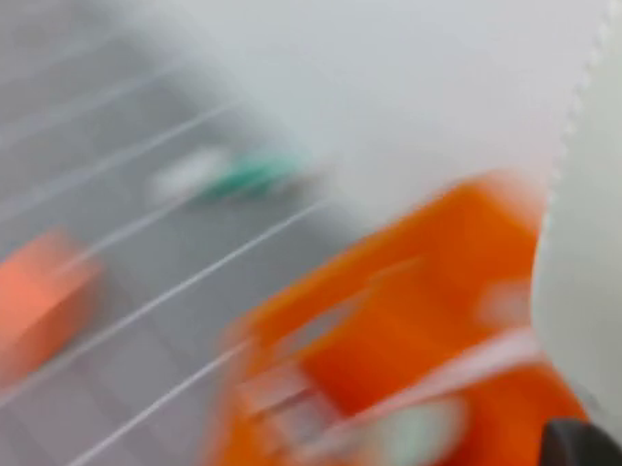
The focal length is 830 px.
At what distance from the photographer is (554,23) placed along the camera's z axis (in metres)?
0.36

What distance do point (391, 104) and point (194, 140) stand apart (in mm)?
119

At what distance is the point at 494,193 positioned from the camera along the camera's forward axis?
1.255 ft

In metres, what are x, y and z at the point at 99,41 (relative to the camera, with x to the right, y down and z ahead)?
(-0.132, -0.119, 0.522)

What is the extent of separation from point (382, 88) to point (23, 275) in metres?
0.21

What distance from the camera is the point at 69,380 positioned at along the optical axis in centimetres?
38.1

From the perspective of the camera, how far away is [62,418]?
1.212 ft

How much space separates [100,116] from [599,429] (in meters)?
0.42

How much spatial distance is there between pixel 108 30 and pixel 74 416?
0.26 metres

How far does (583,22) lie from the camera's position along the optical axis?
354mm

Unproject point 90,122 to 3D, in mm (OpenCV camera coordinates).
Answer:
(-127, -64, 480)

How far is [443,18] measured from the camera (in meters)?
0.41

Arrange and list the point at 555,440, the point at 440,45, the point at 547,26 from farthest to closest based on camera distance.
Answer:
1. the point at 440,45
2. the point at 547,26
3. the point at 555,440

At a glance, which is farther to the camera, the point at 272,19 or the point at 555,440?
the point at 272,19

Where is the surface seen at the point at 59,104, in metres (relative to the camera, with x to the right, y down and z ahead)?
(-0.145, -0.074, 0.483)

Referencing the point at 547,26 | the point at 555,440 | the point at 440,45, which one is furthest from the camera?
the point at 440,45

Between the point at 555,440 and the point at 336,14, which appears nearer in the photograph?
the point at 555,440

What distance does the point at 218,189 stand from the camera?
0.47 meters

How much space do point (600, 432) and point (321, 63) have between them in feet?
1.29

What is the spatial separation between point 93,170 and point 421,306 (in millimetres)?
199

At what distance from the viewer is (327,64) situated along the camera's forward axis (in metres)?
0.48

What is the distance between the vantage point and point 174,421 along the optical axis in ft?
1.25

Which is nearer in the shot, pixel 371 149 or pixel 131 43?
pixel 371 149
